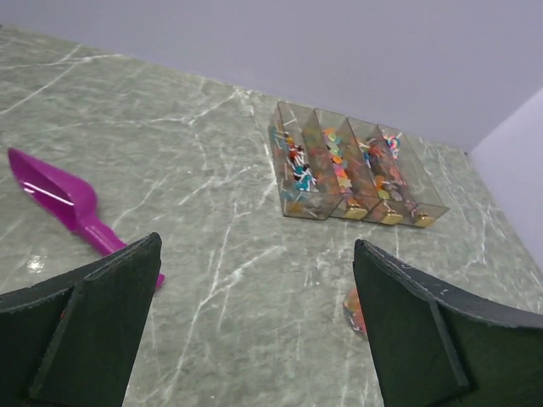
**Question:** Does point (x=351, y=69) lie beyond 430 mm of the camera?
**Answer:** Yes

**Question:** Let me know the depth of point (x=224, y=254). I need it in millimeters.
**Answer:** 455

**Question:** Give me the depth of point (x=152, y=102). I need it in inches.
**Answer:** 22.9

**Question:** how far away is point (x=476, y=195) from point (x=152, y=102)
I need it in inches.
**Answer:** 30.8

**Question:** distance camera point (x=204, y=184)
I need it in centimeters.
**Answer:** 51.5

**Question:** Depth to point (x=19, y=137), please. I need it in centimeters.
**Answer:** 44.2

